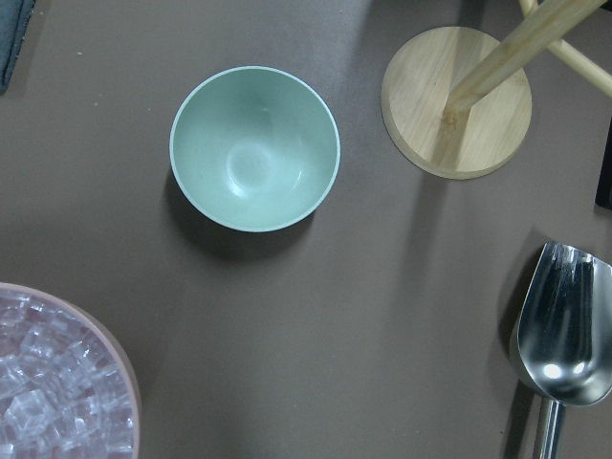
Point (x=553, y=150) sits 17 inches from the camera.
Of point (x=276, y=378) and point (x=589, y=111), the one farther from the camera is point (x=589, y=111).
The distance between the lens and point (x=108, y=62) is 16 inches.
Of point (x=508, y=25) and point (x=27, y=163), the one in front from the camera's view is point (x=27, y=163).
